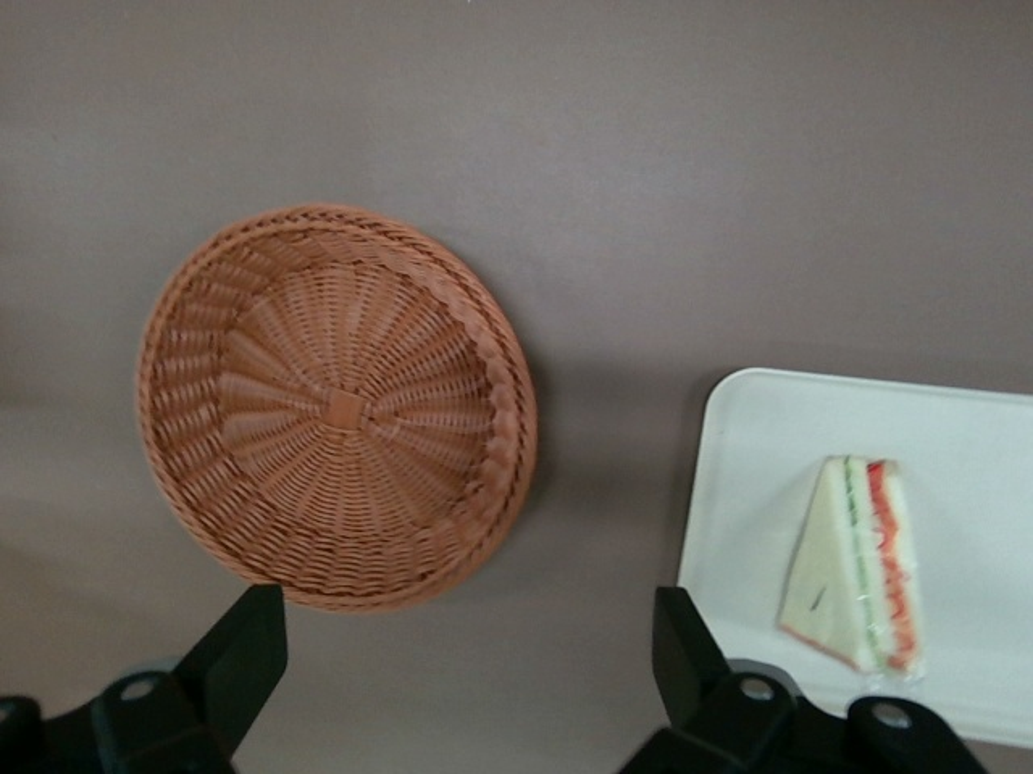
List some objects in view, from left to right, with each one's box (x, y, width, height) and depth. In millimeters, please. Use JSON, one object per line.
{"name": "round wicker basket", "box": [137, 205, 400, 406], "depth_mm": 477}
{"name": "white tray", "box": [680, 369, 353, 378], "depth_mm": 441}

